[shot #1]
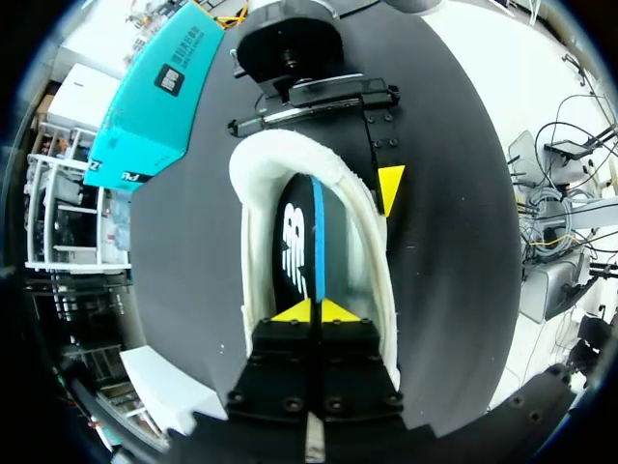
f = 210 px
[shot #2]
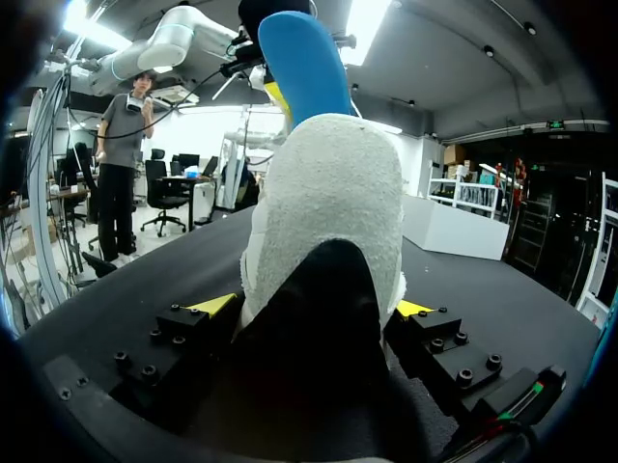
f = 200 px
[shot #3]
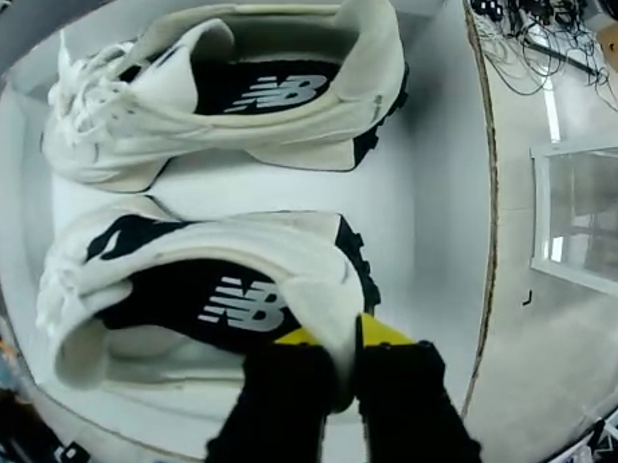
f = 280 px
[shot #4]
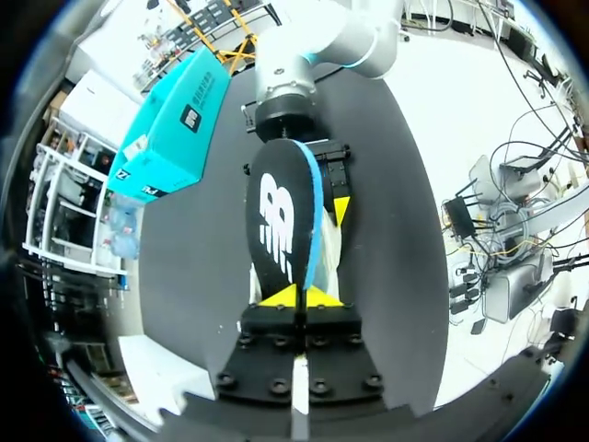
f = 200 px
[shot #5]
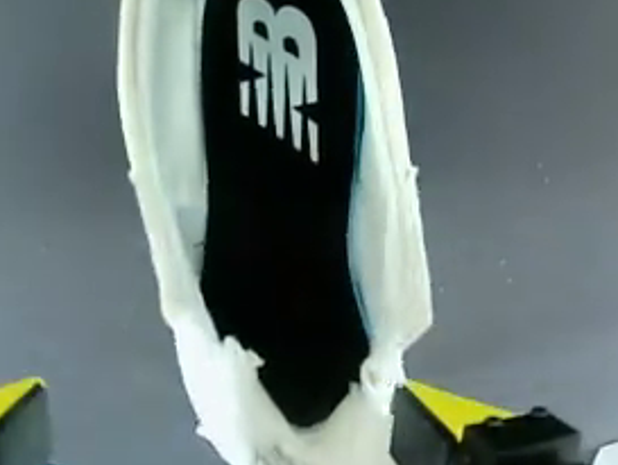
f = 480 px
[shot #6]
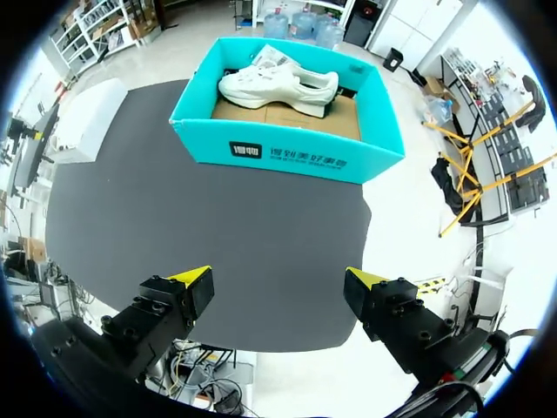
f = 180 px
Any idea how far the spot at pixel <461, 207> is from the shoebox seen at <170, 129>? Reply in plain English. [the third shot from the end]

Best guess: 113.0 cm.

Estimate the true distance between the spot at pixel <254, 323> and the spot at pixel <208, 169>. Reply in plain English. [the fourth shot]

I'd say 38.5 cm.

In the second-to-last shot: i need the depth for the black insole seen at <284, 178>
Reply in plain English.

The black insole seen at <284, 178> sits about 17.3 cm away.

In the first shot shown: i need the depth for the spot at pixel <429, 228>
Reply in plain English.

I'd estimate 15.1 cm.

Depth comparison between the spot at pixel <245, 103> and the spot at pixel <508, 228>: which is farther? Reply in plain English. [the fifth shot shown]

It's the spot at pixel <508, 228>.

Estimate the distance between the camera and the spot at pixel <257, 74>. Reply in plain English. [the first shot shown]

11.2 cm or so.

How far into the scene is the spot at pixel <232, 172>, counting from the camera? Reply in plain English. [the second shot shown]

The depth is 199.1 cm.

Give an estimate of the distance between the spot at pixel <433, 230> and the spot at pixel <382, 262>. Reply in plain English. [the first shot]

approx 8.7 cm

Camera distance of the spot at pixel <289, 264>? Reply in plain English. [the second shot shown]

7.4 cm or so.

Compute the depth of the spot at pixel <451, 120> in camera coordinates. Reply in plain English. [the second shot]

Somewhere near 345.0 cm.

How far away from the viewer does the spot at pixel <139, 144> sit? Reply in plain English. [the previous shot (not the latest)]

Approximately 12.8 cm.

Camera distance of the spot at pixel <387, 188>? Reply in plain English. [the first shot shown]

13.7 cm.

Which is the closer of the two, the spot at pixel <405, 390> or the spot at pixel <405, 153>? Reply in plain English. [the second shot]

The spot at pixel <405, 390> is closer to the camera.

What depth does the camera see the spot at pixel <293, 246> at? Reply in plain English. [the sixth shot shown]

About 37.1 cm from the camera.

